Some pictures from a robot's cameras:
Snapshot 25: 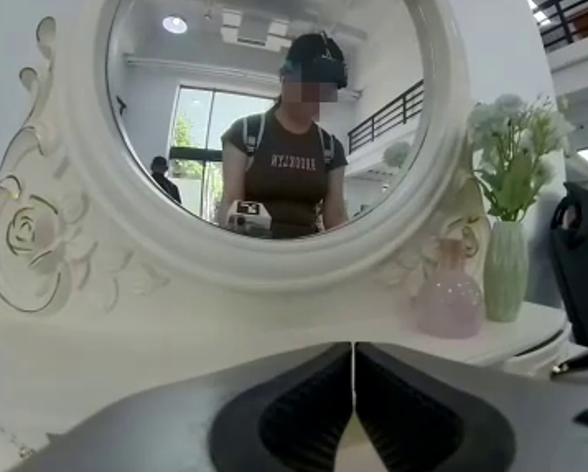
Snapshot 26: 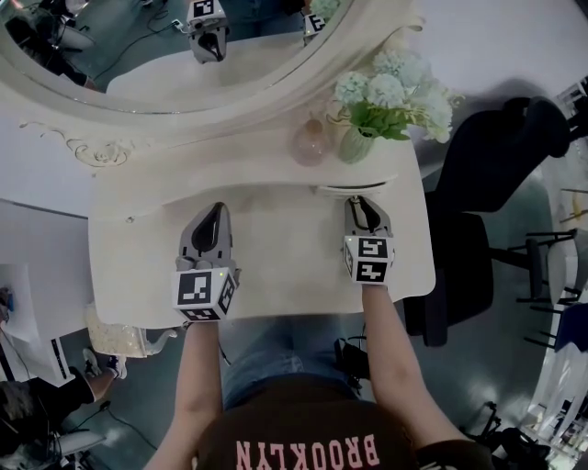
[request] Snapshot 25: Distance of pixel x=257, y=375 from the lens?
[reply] 3.2 in.
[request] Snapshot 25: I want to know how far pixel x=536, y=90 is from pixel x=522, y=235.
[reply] 24.3 in.
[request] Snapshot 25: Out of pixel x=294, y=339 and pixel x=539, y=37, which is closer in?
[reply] Pixel x=294, y=339.
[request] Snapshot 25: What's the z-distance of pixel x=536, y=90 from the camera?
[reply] 16.7 in.
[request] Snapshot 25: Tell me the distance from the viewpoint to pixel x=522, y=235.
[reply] 8.5 in.
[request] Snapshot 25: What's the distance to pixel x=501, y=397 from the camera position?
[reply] 1.9 in.
